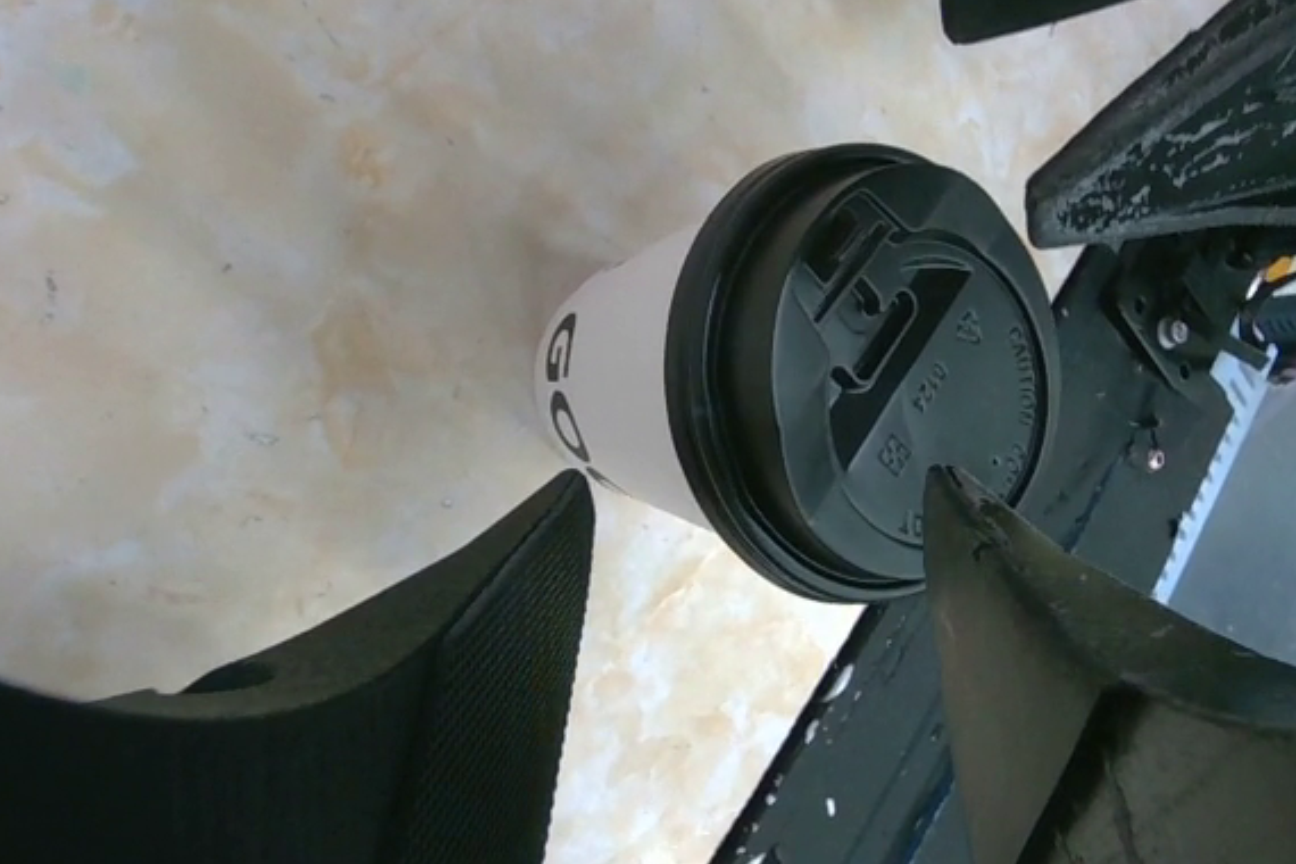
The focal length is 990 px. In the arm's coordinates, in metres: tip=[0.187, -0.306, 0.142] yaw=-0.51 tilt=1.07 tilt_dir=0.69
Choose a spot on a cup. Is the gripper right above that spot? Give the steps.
Cup: at (803, 353)
Spot straight below the gripper: (672, 486)
Offset right in the picture ≈ 0.017 m
Offset up in the picture ≈ 0.023 m
Picture right, in the arm's axes = (cos(yaw), sin(yaw)) = (cos(-0.51), sin(-0.51)) = (0.873, -0.488)
Picture up, in the arm's axes = (-sin(yaw), cos(yaw)) = (0.488, 0.873)
Move = offset right × picture right + offset up × picture up = 0.017 × (0.873, -0.488) + 0.023 × (0.488, 0.873) = (0.026, 0.012) m
New position = tip + move = (0.187, -0.306) + (0.026, 0.012) = (0.213, -0.294) m
Distance to move = √(0.026² + 0.012²) = 0.029 m
Lined up (within 0.02 m)? 0.029 ≥ 0.02, so no
